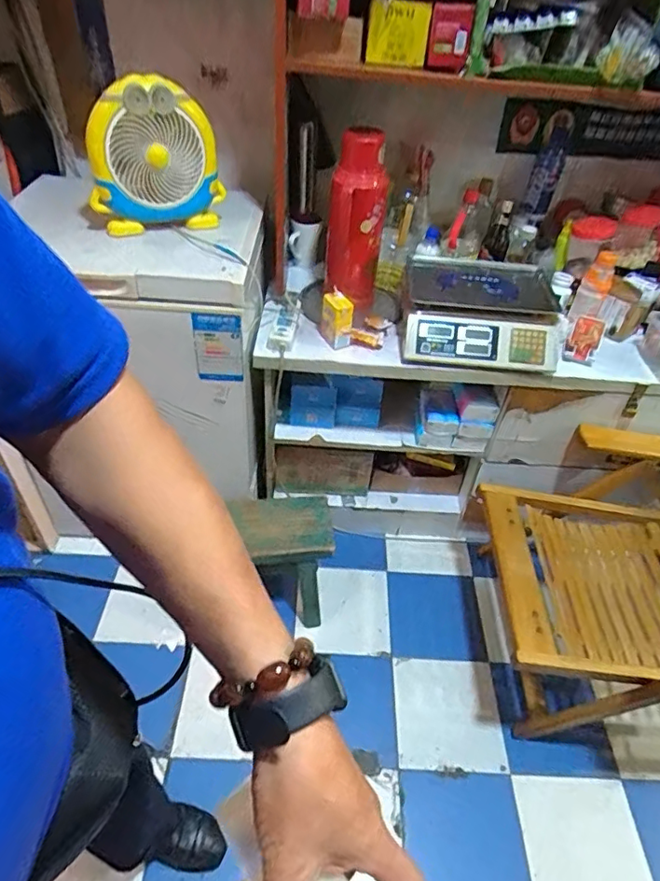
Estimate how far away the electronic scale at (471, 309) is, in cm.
127.3
